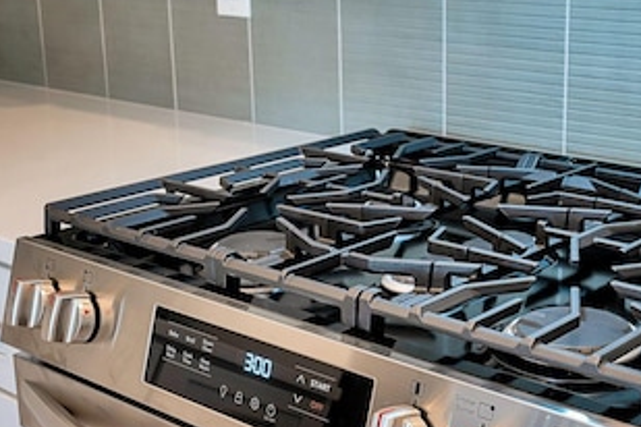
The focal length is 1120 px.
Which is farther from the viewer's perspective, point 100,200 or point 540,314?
point 100,200

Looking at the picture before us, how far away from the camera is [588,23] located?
1428 millimetres

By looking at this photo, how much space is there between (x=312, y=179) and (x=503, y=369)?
590mm

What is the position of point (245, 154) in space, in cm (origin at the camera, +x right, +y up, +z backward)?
(-11, 9, -171)

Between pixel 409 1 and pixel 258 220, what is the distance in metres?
0.49

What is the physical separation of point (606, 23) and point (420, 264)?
0.54 m

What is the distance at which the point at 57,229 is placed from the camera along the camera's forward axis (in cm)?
133

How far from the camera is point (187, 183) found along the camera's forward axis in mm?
1426

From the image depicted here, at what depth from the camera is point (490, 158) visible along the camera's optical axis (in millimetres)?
1483

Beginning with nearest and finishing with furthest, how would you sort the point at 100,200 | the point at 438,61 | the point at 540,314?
the point at 540,314 < the point at 100,200 < the point at 438,61

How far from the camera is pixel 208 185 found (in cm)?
151

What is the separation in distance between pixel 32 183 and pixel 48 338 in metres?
0.44

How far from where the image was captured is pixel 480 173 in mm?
1388

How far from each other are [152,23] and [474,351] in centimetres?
130

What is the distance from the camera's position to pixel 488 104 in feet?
5.17

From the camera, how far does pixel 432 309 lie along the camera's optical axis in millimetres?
925

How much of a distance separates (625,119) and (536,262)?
43 centimetres

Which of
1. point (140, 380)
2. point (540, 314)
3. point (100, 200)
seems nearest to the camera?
point (540, 314)

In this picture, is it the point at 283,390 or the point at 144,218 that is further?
the point at 144,218

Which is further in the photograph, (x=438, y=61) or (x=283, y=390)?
(x=438, y=61)

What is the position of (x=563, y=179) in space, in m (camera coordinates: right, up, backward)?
(0.30, 0.04, -1.35)

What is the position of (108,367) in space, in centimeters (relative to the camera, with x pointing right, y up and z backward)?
(-22, -16, -118)

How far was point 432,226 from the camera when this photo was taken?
1236 mm
